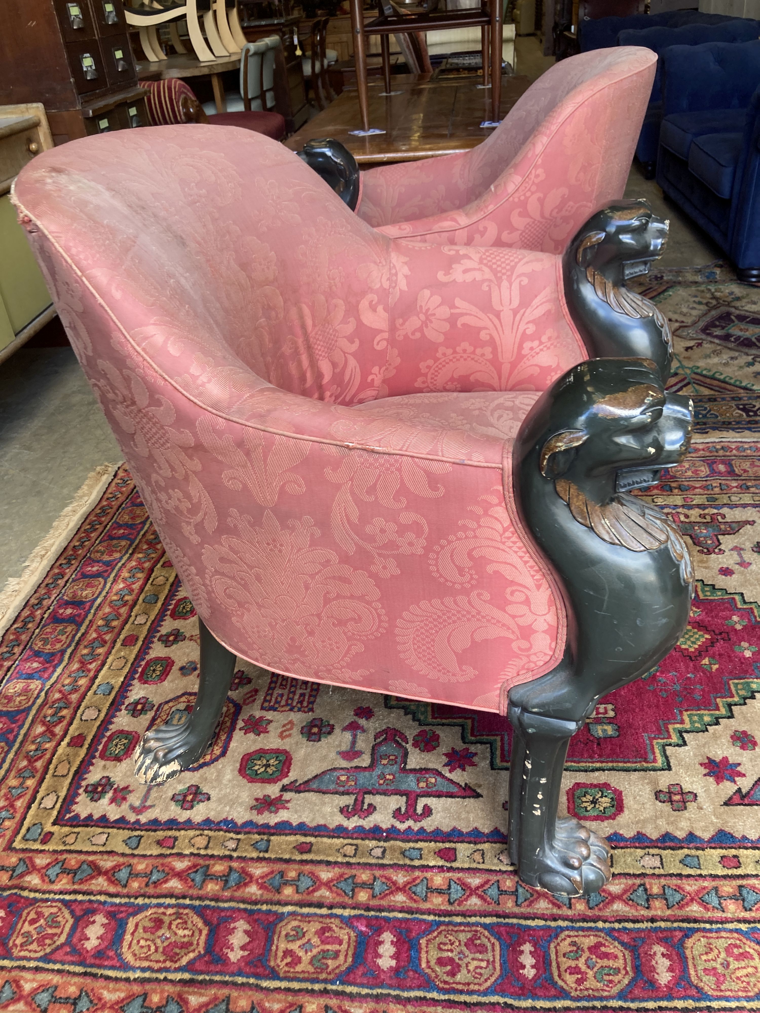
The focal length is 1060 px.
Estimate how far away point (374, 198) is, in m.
2.378
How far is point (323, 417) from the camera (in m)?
1.290
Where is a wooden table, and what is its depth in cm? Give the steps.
Location: (413, 117)
Opposite edges: (287, 141), (526, 90)
Span in pixels = √((526 - 287)² + (141 - 90)²) = 244 px
Real span ≈ 78.5 cm
Depth = focal length × real span / span in pixels = 1060 × 78.5 / 244 = 341.0 cm
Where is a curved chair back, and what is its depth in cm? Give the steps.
Location: (527, 162)
Opposite edges: (391, 235), (651, 87)
Span in pixels = √((651 - 391)² + (235 - 87)²) = 299 px
Real span ≈ 56.3 cm
Depth = focal length × real span / span in pixels = 1060 × 56.3 / 299 = 199.6 cm
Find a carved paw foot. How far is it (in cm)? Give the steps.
Location: (570, 861)
Opposite edges: (521, 878), (609, 848)
Span in pixels = √((609 - 521)² + (878 - 848)²) = 93 px
Real span ≈ 13.4 cm
Depth = focal length × real span / span in pixels = 1060 × 13.4 / 93 = 152.7 cm
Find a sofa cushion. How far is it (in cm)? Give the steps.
Location: (697, 127)
Opposite edges: (660, 138), (746, 114)
Span in pixels = √((746 - 660)² + (138 - 114)²) = 89 px
Real span ≈ 33.7 cm
Depth = focal length × real span / span in pixels = 1060 × 33.7 / 89 = 401.4 cm
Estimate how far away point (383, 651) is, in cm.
142.5
